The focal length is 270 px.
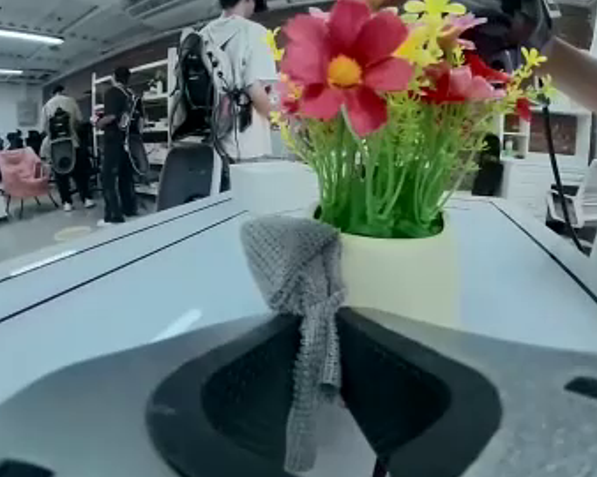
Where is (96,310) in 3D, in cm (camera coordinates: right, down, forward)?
(-16.4, 6.5, 19.5)

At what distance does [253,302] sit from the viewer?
22.4cm

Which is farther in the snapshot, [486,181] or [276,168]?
[486,181]

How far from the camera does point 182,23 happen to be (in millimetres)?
3038

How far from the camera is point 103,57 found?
3.715 metres

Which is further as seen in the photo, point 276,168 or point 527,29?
point 276,168

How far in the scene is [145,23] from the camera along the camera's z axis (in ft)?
9.460

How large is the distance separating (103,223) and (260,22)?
313.1 centimetres

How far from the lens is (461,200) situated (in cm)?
51.5

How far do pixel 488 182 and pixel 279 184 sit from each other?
259.9 centimetres

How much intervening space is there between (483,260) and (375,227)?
0.208 meters

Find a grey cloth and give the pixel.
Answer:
(297,269)

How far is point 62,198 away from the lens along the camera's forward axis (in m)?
2.992

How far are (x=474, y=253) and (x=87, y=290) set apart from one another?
407 mm

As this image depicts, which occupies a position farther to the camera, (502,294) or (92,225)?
(92,225)

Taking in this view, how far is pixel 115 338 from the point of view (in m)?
0.172

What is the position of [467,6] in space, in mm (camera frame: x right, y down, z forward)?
(144, -189, 145)

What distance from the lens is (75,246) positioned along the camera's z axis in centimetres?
29.5
